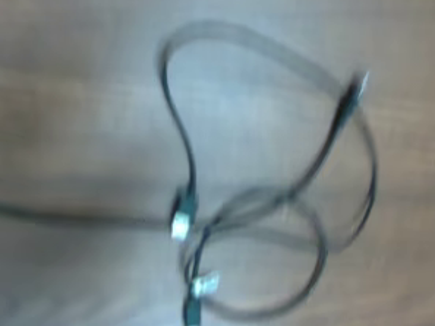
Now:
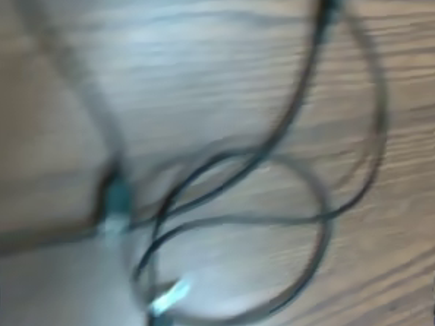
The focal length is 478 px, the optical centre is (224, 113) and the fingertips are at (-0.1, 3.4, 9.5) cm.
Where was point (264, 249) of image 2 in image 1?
[275, 266]
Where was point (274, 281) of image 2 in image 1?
[278, 292]
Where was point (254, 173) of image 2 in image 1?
[280, 210]
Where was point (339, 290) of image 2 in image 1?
[323, 313]
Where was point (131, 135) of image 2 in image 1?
[201, 170]
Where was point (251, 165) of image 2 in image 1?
[277, 205]
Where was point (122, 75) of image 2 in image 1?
[202, 131]
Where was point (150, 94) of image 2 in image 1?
[219, 146]
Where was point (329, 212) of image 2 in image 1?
[326, 249]
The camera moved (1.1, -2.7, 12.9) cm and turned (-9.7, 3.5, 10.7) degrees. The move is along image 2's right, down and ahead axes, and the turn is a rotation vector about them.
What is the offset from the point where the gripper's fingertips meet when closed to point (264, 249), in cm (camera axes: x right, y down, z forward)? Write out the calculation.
Same point in image 1: (275, 266)
Lens distortion: small
Without the rotation = (275, 266) rotated by (9.7, -3.5, -10.7) degrees = (263, 172)
Disparity in y = 172 - 249 = -77 px
Pixels from centre = 172 - 113 = 59 px
Depth = (focal length * move down - pixels from centre * move ahead) / disparity = (478 * (-2.7) - 59 * 12.9) / (-77) = (-1290.6 - 761.1) / (-77) = -2051.7 / (-77) = 26.6 cm
Right of the camera = (x - centre x) * depth / focal length = (264 - 224) * 26.6 / 478 = 2.2 cm
Down from the camera = (y - centre y) * depth / focal length = (249 - 113) * 26.6 / 478 = 7.6 cm
Offset = (right, down, depth) - fingertips = (2.2, 7.6, 26.6) - (-0.1, 3.4, 9.5) = (2.3, 4.2, 17.1) cm
Between the fingers? no
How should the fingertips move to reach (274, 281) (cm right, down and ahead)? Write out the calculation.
Same point in image 1: (278, 292)
Lens distortion: small
Without the rotation = (278, 292) rotated by (9.7, -3.5, -10.7) degrees = (270, 194)
Disparity in y = 194 - 281 = -87 px
Pixels from centre = 194 - 113 = 81 px
Depth = (focal length * move down - pixels from centre * move ahead) / disparity = (478 * (-2.7) - 81 * 12.9) / (-87) = (-1290.6 - 1044.9) / (-87) = -2335.5 / (-87) = 26.8 cm
Right of the camera = (x - centre x) * depth / focal length = (274 - 224) * 26.8 / 478 = 2.8 cm
Down from the camera = (y - centre y) * depth / focal length = (281 - 113) * 26.8 / 478 = 9.4 cm
Offset = (right, down, depth) - fingertips = (2.8, 9.4, 26.8) - (-0.1, 3.4, 9.5) = (2.9, 6.0, 17.3) cm
Between the fingers? no
